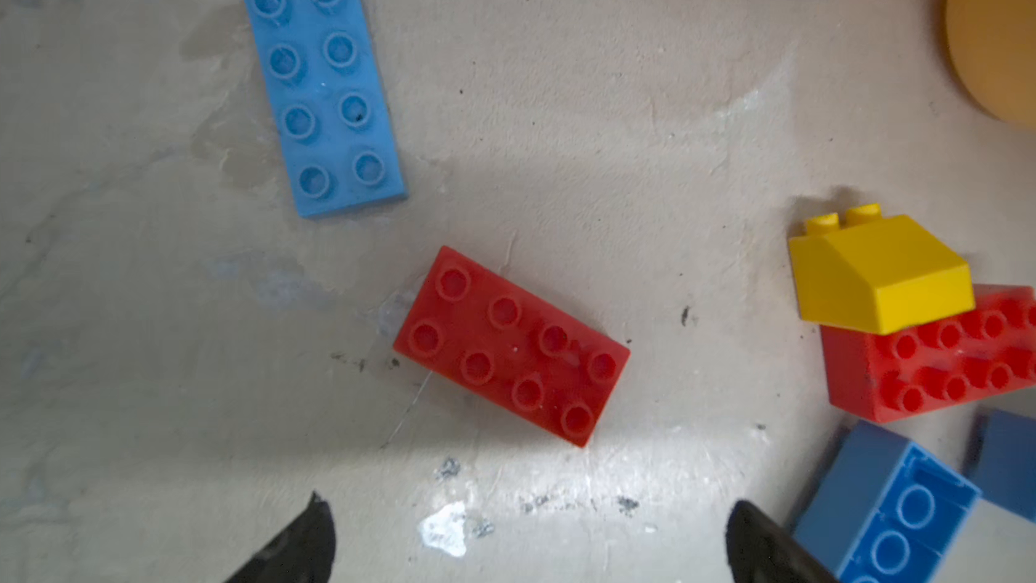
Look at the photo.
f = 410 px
1. Tapping the blue brick at pixel (308,26) on its right edge sends it which way, away from the centre or toward the centre of the image?
Away from the centre.
2. If the red block at pixel (481,330) were moved to the other side of the blue brick at pixel (308,26), which way would it travel in the picture, left or right?
Left.
3. In top-left-origin pixel coordinates, is the y of the blue brick at pixel (308,26) minus the y of the red block at pixel (481,330) negative or positive?
Negative.
